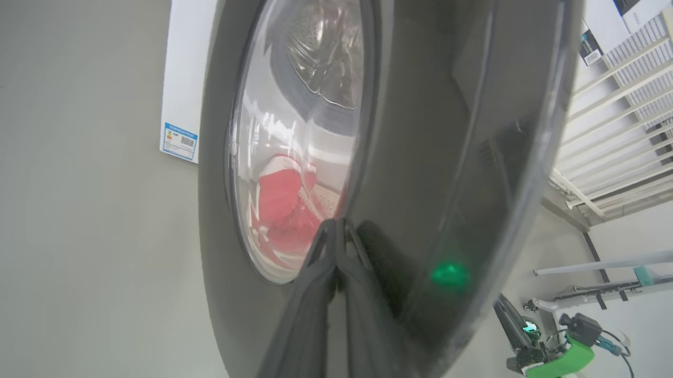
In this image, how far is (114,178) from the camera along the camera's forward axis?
596 mm

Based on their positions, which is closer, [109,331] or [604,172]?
[109,331]

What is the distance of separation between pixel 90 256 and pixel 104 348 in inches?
7.19

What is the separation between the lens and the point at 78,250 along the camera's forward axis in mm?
501

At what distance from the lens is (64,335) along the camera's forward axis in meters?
0.43

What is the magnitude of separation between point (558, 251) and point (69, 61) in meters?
2.56

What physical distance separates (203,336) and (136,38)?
92.0cm

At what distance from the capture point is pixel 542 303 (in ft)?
4.08

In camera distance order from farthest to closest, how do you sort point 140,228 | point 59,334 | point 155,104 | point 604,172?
point 604,172 > point 155,104 > point 140,228 > point 59,334

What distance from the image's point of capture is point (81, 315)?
1.502ft

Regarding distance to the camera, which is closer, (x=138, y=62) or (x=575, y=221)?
(x=138, y=62)

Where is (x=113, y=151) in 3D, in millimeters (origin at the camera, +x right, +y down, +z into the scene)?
(-555, -75, 622)

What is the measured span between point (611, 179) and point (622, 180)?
7.1 centimetres

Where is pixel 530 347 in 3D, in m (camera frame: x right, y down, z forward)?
(0.332, 0.286, 0.420)

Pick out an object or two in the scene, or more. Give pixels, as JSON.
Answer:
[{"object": "white slatted rack", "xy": [621, 105]}]

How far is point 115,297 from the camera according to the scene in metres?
0.50

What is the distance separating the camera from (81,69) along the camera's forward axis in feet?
2.20

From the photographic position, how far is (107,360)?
1.467 ft
